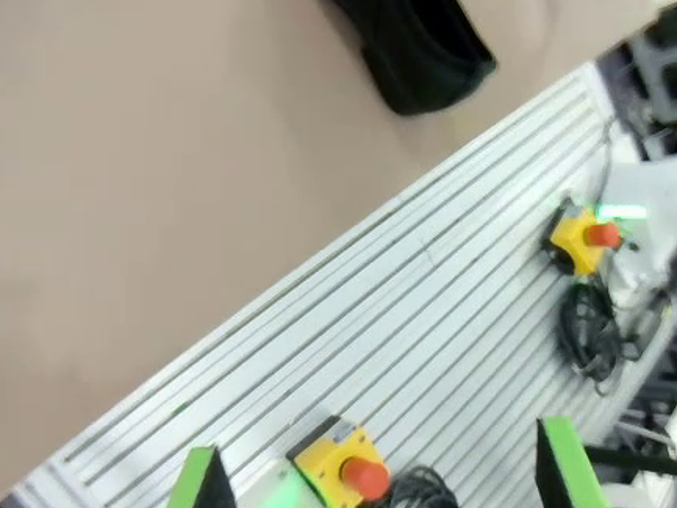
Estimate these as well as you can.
Query: Let me know whether the spot at <7, 113> is farther from the camera than 500 millimetres.
A: Yes
B: No
Result: B
Query: Which is nearer in depth, the spot at <127, 388> or the spot at <602, 102>?
A: the spot at <602, 102>
B: the spot at <127, 388>
Result: B
Query: Find the depth of the spot at <189, 60>.
A: 404 millimetres
B: 85 millimetres
C: 240 millimetres
D: 143 millimetres
Result: A
Query: which is deeper the spot at <361, 471> or the spot at <77, 127>
A: the spot at <77, 127>
B: the spot at <361, 471>
Result: B
